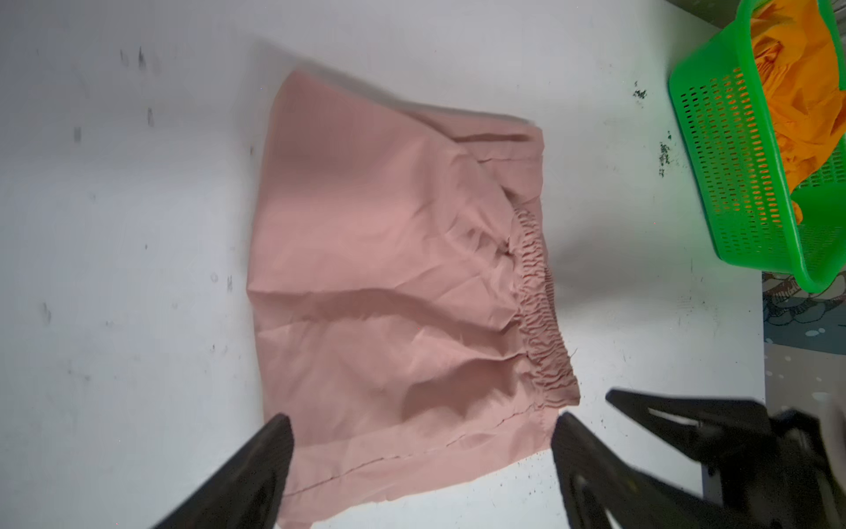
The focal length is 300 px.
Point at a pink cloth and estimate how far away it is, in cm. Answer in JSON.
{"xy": [418, 377], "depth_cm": 21.5}
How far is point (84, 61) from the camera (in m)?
0.189
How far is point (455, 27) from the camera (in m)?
0.299
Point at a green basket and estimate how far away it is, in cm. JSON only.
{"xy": [759, 237], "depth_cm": 41.0}
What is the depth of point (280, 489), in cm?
8.8
